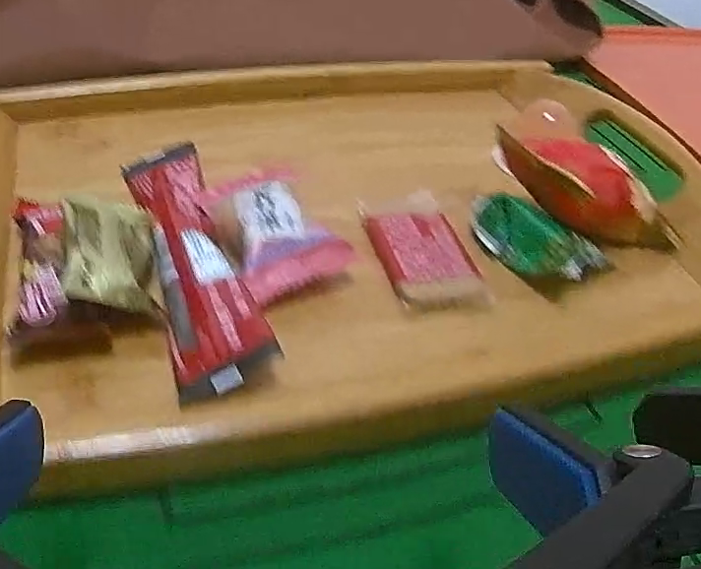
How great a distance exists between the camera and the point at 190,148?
1.107 ft

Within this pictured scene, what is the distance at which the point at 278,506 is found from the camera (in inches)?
8.63

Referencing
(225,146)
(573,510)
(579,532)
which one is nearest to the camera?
(579,532)

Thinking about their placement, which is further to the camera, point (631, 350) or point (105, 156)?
point (105, 156)

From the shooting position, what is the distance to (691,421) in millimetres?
162

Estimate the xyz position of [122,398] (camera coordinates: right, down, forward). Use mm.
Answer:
(-74, 38, 232)

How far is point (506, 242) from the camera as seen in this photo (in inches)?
11.99

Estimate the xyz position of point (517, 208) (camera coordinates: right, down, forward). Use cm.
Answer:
(7.0, -3.1, 30.3)

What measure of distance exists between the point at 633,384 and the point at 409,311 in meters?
0.09

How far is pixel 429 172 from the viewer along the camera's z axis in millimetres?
367

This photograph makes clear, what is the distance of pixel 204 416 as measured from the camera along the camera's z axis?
20.8cm

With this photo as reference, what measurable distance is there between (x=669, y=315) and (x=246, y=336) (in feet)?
0.60

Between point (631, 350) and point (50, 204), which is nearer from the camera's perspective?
point (631, 350)

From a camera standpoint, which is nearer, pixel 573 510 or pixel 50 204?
pixel 573 510

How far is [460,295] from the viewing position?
0.935ft

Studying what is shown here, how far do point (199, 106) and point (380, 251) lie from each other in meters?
0.16

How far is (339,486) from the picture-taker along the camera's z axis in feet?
0.75

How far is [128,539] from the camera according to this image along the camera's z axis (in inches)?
7.97

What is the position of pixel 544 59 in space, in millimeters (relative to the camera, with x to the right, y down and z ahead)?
(146, -163, 512)

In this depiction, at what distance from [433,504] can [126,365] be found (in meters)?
0.11

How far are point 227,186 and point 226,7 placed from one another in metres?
0.20

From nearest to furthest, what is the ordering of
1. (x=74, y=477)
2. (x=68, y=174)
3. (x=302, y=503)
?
1. (x=74, y=477)
2. (x=302, y=503)
3. (x=68, y=174)

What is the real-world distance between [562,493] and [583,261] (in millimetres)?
197
